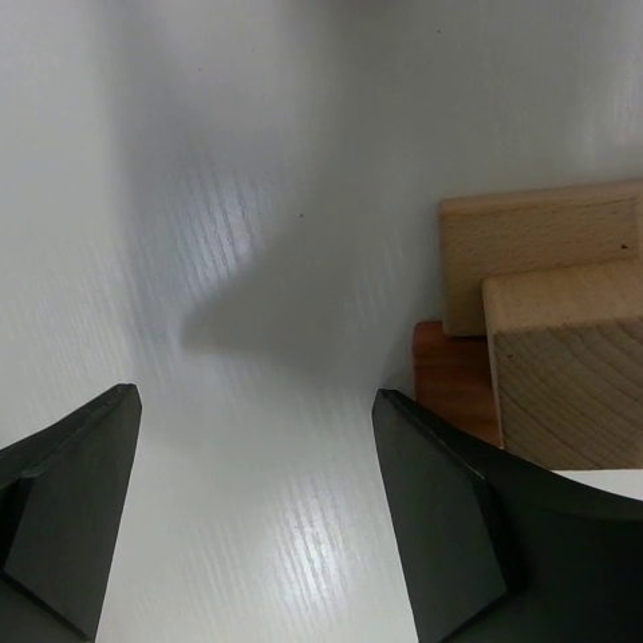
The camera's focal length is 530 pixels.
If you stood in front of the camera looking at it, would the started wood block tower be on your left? yes
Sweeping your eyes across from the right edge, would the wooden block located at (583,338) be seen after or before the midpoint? before
